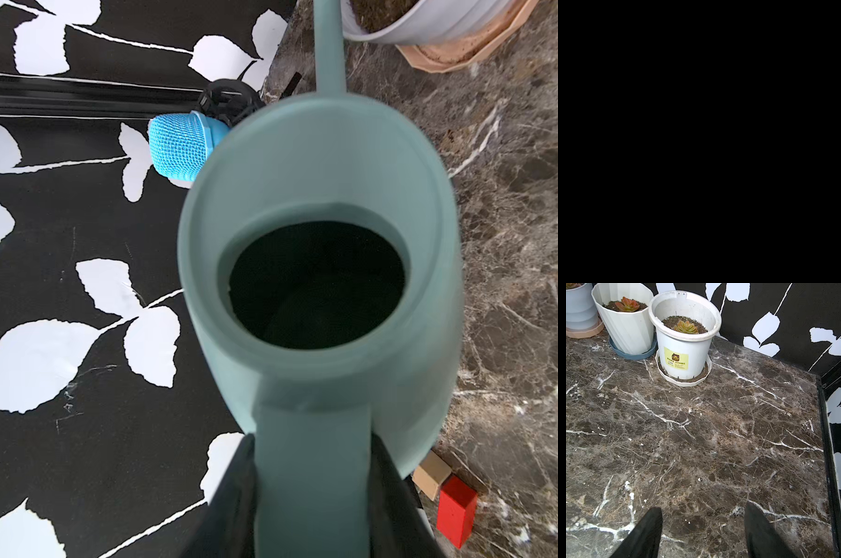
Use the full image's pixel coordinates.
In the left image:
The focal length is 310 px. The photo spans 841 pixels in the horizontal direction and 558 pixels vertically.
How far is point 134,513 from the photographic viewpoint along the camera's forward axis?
1.131ft

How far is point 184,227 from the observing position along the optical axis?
8.7 centimetres

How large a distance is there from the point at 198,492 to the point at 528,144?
17.77 inches

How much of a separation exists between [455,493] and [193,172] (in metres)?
0.40

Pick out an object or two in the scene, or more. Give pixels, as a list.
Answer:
- watering can (320,161)

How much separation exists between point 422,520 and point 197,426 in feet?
1.21

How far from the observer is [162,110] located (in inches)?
19.27

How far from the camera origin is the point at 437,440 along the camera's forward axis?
35.4 cm

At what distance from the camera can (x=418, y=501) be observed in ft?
1.38

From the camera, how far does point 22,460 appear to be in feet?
1.07

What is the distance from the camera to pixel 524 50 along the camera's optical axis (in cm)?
20.6

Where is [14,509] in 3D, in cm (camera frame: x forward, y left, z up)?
(31.5, 23.4, -19.4)

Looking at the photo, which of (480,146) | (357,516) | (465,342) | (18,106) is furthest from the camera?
(18,106)

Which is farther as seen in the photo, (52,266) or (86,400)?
(52,266)

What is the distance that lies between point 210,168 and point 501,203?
0.840 feet

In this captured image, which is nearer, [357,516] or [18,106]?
[357,516]

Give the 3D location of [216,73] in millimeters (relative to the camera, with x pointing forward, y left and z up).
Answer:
(493, 93, 298)

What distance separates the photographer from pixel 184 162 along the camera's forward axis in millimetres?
228
